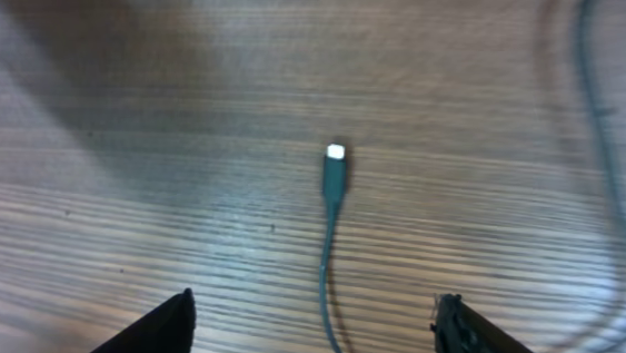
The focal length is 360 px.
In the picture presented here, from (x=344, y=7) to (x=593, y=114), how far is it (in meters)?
0.119

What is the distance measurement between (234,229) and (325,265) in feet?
0.194

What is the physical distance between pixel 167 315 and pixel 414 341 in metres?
0.184

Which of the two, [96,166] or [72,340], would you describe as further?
[72,340]

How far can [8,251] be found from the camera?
10.67 inches

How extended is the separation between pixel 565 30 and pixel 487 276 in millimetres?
124

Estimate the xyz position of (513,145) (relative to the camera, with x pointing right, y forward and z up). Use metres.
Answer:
(0.093, 0.167, 0.014)

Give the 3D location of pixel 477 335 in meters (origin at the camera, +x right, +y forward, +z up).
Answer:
(0.033, 0.072, -0.032)

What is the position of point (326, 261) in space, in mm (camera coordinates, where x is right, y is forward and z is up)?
(8, 205, -48)

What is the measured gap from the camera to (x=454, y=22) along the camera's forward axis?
0.154 m

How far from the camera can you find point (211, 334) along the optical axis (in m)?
0.257

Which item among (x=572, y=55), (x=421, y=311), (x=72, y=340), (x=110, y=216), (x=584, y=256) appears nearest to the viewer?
(x=572, y=55)

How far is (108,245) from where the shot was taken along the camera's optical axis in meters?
0.246

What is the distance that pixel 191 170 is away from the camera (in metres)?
0.209

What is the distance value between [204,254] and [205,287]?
0.089 feet

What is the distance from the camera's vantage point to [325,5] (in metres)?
0.162

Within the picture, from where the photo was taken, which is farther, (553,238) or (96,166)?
(96,166)

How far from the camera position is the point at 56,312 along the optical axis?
0.940ft

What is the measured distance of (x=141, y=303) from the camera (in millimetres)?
261

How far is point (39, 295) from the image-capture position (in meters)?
0.283

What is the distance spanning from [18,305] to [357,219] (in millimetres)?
295

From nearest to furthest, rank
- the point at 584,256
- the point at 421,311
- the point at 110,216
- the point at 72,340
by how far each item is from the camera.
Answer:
1. the point at 584,256
2. the point at 421,311
3. the point at 110,216
4. the point at 72,340

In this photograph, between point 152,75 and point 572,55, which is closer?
point 572,55
